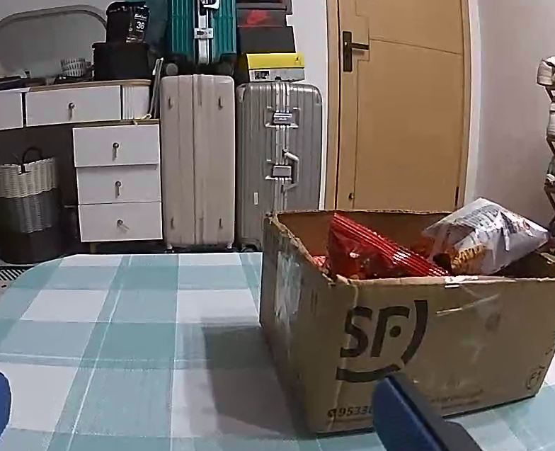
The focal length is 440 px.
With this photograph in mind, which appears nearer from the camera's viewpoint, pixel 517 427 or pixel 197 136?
pixel 517 427

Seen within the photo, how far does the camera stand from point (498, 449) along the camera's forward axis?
0.756 ft

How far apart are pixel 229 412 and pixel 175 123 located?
1.498 m

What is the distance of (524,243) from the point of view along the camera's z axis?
0.299 meters

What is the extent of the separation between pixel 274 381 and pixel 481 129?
2788 mm

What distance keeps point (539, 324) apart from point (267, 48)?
177.2 cm

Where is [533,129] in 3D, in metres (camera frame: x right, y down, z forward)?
(1.516, -0.567, 2.175)

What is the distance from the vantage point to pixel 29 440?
204mm

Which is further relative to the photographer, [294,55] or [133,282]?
[294,55]

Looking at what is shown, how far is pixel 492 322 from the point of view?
0.808ft

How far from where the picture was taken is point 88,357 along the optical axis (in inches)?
12.03

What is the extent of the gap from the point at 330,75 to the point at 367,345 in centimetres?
214.0

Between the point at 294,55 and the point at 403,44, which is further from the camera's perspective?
the point at 403,44

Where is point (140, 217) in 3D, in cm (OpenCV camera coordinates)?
(-54.6, -3.7, 167.9)

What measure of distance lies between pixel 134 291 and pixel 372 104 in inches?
85.17

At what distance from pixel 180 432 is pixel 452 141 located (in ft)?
8.730

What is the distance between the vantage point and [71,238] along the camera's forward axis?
69.76 inches

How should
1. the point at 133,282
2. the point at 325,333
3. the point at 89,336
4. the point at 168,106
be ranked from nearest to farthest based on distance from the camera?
the point at 325,333 → the point at 89,336 → the point at 133,282 → the point at 168,106

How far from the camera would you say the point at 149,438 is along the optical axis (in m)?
0.228

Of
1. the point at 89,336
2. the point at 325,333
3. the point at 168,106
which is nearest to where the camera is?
the point at 325,333

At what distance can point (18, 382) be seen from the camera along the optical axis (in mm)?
255

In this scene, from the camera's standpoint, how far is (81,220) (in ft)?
5.330

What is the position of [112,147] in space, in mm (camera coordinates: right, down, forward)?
(-630, -310, 1579)
